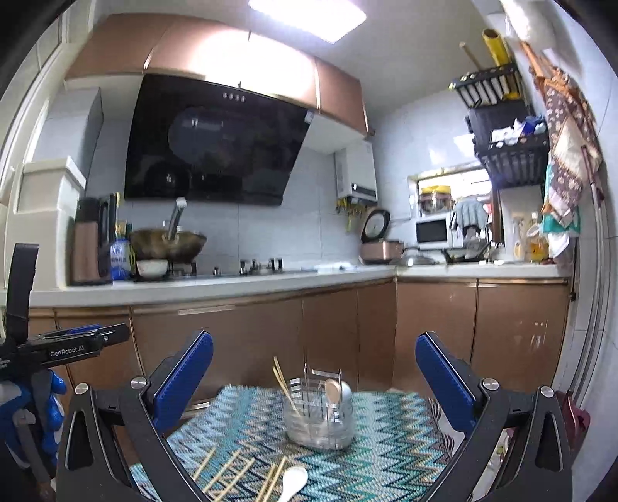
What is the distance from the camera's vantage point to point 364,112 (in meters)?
1.364

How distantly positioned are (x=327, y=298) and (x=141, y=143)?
3.446 feet

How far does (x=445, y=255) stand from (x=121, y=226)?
149.7 centimetres

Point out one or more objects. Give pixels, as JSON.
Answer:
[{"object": "clear holder", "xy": [318, 419]}]

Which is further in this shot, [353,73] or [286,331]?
[353,73]

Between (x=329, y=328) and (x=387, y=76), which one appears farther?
(x=387, y=76)

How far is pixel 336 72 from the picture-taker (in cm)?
121.3

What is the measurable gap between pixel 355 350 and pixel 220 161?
1067 mm

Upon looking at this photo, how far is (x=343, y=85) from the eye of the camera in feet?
4.092

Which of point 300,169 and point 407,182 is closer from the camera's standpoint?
point 300,169

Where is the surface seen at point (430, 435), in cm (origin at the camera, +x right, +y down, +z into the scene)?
(25.3, 37.8, 37.4)

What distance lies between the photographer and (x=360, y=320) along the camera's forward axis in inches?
41.07

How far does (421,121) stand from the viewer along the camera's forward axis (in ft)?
5.066

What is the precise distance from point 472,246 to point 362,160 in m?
1.047

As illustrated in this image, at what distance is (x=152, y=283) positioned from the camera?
0.574 metres

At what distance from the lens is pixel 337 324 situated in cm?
95.2

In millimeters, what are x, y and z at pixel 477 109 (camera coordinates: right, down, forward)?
(842, -795, 822)

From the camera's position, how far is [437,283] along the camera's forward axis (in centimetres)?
102.5
